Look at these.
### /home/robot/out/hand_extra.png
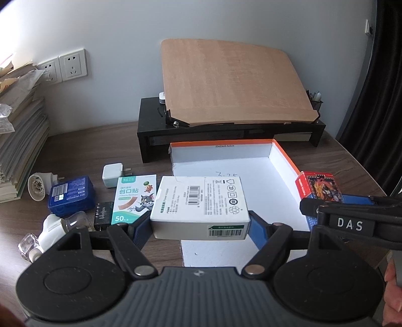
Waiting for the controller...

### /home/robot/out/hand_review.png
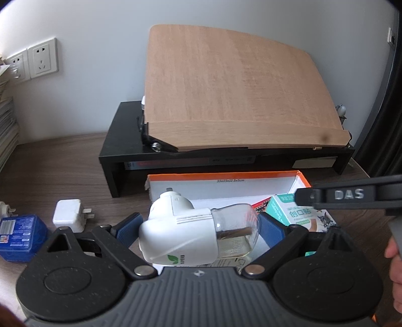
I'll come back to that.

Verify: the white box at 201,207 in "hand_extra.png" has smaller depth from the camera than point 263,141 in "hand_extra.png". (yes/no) Yes
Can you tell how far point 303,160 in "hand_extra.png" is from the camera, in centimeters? 42.4 centimeters
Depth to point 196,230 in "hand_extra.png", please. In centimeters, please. 13.2 centimeters
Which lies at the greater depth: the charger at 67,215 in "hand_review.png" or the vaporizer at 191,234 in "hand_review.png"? The charger
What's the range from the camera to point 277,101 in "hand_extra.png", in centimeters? 40.8 centimeters
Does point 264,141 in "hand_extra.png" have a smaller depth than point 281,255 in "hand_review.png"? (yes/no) No
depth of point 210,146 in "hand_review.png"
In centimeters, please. 21.9 centimeters
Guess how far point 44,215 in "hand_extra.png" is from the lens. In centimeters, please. 26.0 centimeters
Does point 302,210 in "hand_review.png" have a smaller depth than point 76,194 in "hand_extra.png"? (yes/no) Yes
